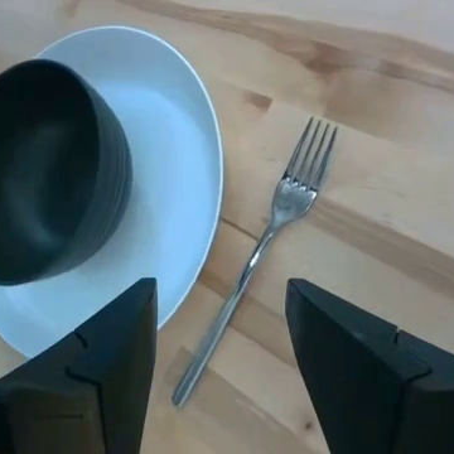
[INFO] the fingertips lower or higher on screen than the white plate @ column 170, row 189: Lower.
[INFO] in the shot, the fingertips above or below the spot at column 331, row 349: Above.
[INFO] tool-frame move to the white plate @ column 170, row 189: Left 2.7 centimetres; down 2.6 centimetres; forward 19.8 centimetres.
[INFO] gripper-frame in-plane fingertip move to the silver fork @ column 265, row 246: Right 3.6 centimetres; down 5.0 centimetres.
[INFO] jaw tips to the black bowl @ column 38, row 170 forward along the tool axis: 22.8 centimetres.
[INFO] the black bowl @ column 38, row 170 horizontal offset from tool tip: Left 13.5 centimetres.
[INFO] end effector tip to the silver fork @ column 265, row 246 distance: 16.1 centimetres.
